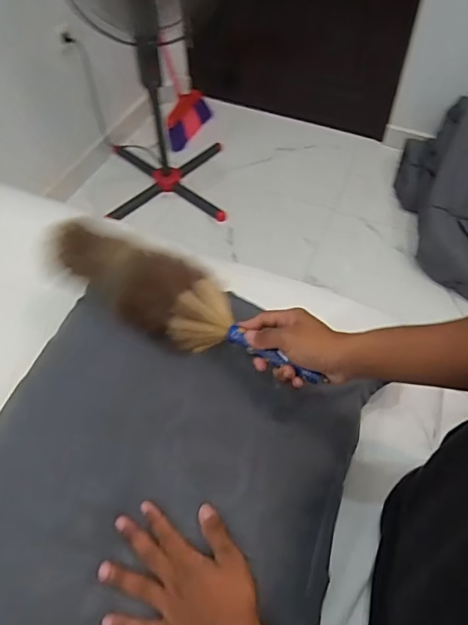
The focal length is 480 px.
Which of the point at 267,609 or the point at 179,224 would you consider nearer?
the point at 267,609

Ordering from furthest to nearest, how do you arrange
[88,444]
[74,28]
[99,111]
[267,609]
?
[99,111]
[74,28]
[88,444]
[267,609]

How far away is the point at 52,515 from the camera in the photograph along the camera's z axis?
530mm

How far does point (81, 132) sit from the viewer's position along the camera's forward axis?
186.2 cm

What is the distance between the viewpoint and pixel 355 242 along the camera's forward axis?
5.596 ft

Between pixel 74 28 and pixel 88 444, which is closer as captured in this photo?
pixel 88 444

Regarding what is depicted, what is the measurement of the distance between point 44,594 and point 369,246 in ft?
4.716

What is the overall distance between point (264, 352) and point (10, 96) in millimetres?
1677

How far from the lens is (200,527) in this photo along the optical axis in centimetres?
51.6

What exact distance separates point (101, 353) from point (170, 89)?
1.728 m

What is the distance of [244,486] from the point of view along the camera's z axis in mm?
534

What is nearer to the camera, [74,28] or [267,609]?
[267,609]

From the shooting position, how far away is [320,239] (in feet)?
5.781

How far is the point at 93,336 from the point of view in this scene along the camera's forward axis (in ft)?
2.032

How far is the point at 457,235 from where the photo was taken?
1498 mm

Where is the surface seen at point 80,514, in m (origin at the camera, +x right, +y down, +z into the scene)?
(-0.152, 0.201, 0.532)

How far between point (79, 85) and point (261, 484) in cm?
163.6

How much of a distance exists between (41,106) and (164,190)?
0.531m

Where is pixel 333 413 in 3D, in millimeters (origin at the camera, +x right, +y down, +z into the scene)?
(125, 122, 595)

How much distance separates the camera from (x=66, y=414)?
56.2cm

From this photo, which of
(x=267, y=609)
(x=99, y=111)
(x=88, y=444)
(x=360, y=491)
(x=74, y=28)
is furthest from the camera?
(x=99, y=111)

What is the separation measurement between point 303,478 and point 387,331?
0.198 meters

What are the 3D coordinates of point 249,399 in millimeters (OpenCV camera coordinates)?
(20, 97, 565)
